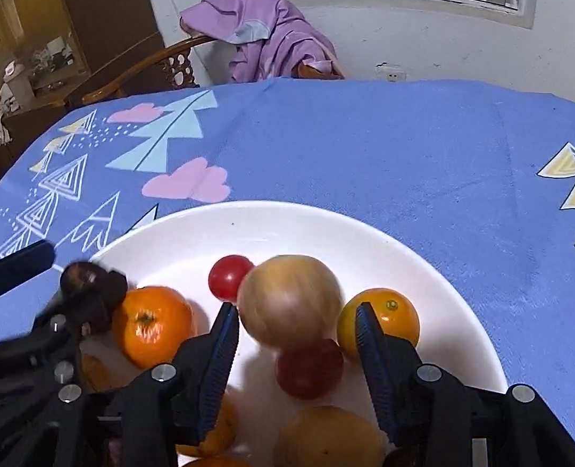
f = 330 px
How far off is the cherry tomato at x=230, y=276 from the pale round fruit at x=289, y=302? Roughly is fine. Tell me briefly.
64mm or so.

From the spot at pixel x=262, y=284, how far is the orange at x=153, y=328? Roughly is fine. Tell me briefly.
Close to 63mm.

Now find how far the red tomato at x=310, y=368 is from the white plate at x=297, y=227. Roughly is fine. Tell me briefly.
Just about 79mm.

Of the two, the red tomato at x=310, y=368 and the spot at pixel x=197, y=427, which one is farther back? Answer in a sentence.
The red tomato at x=310, y=368 is farther.

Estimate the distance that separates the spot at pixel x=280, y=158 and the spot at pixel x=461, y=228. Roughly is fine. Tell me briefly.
Around 150mm.

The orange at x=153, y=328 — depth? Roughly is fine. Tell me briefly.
About 141mm.

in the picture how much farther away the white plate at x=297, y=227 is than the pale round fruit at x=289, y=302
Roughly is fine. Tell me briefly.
68mm farther.

